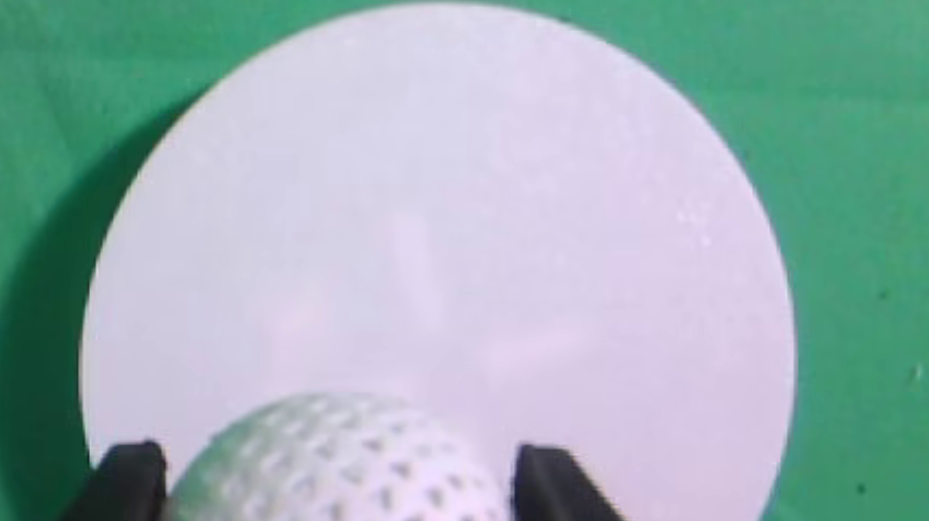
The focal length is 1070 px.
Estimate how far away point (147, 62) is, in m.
0.19
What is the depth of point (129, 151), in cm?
19.2
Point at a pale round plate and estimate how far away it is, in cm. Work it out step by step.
Pixel: (454, 210)
Edges: (126, 196), (791, 341)
Apparent size = √((791 - 126)² + (341 - 196)²) = 681 px
Actual size ≈ 11.4 cm
Depth = focal length · actual size / apparent size = 1070 · 11.4 / 681 = 17.9 cm
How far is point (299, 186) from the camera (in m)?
0.18
